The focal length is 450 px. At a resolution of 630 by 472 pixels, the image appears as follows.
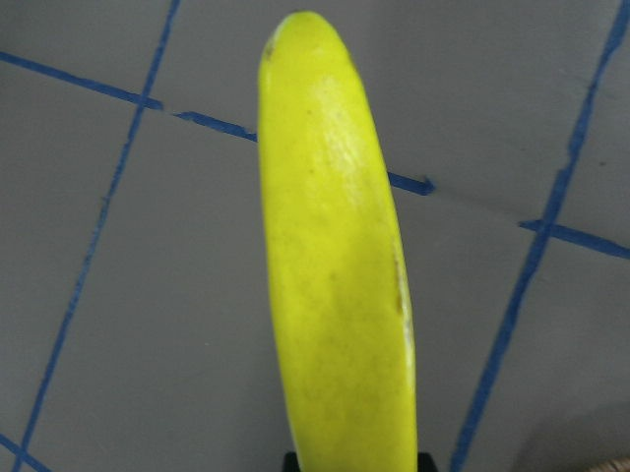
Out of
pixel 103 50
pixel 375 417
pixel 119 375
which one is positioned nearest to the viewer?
pixel 375 417

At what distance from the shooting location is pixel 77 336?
47.5 cm

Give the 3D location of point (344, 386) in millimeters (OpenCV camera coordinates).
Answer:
(7, 38, 114)

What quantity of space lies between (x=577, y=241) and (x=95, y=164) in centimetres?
45.9

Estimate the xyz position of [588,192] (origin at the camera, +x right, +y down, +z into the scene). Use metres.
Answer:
(0.200, -0.031, 0.334)

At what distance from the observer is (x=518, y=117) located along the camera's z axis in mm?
354

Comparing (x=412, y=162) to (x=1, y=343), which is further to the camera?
(x=1, y=343)

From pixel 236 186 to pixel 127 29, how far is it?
8.79 inches

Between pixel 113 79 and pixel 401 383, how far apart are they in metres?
0.485

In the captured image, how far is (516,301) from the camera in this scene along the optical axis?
34.4 centimetres

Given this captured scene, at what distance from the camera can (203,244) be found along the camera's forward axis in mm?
435

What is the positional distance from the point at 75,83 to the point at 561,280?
519 mm

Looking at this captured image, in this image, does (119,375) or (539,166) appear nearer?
(539,166)

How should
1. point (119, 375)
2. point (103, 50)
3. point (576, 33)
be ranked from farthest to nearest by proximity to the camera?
point (103, 50) → point (119, 375) → point (576, 33)

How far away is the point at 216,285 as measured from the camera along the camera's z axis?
42.8 centimetres

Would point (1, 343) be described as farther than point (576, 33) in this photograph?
Yes

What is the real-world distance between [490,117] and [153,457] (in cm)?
43.2

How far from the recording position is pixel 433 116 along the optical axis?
1.230 feet

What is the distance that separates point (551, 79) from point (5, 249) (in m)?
0.577

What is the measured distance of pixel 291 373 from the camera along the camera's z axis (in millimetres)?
119

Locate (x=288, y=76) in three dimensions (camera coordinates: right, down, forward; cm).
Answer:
(-0.8, -4.4, 12.7)

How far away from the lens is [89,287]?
47.4cm

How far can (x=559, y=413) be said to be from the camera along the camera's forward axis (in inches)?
12.95
